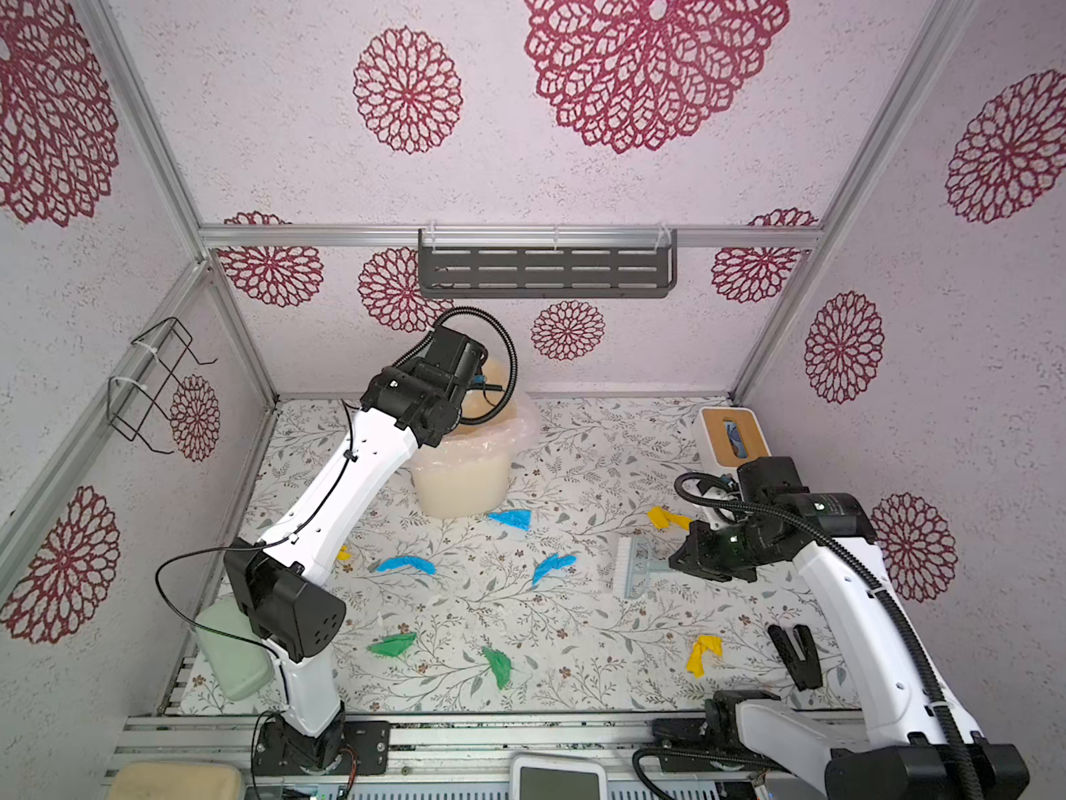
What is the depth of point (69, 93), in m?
0.665
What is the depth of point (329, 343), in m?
1.156
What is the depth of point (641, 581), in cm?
93.6
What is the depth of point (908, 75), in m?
0.751
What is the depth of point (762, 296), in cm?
107.6
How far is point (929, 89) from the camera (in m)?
0.747
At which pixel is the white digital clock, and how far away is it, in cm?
(534, 776), 69.7 cm
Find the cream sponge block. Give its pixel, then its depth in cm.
(220, 780), 69.6 cm
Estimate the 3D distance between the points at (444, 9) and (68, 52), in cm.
51.0
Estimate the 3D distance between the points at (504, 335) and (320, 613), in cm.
37.2
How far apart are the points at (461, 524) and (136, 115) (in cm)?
86.6
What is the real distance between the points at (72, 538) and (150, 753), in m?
0.362
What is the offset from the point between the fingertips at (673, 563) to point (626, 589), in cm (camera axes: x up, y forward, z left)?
-6.1, 7.6, 4.9
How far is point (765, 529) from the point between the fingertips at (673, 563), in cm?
22.3
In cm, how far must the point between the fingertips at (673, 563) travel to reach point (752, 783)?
33.3
